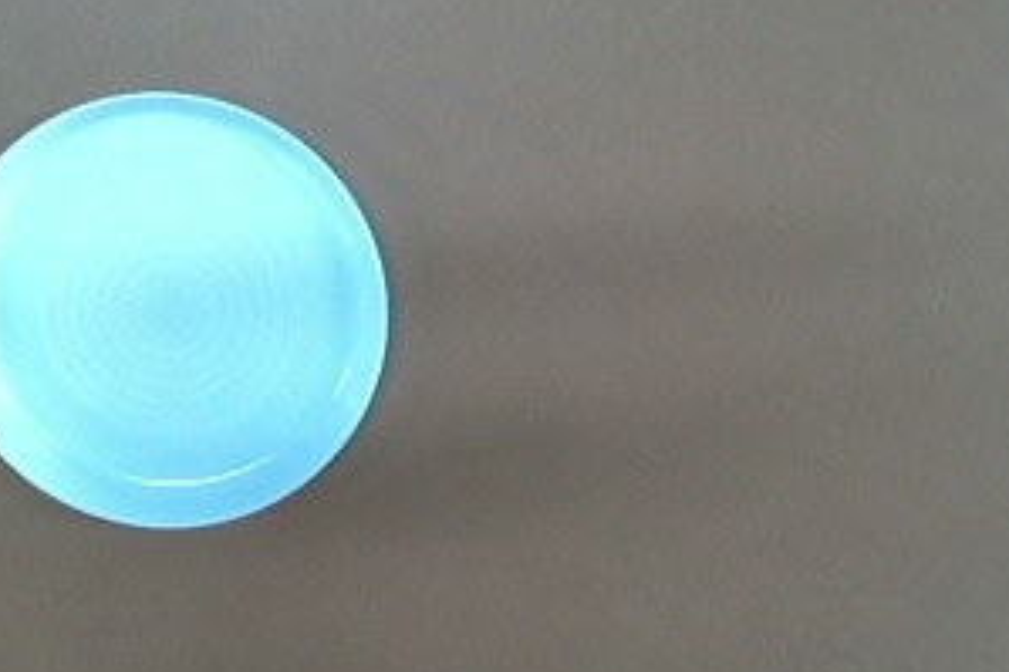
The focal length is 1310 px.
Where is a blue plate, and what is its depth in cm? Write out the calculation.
Pixel: (160, 288)
Opposite edges: (163, 96), (163, 525)
Apparent size = 525 - 96 = 429 px
Real size ≈ 18.1 cm
Depth = focal length × real size / apparent size = 1310 × 18.1 / 429 = 55.3 cm
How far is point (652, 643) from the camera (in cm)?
60.2
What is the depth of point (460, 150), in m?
0.546
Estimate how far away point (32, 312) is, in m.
0.549
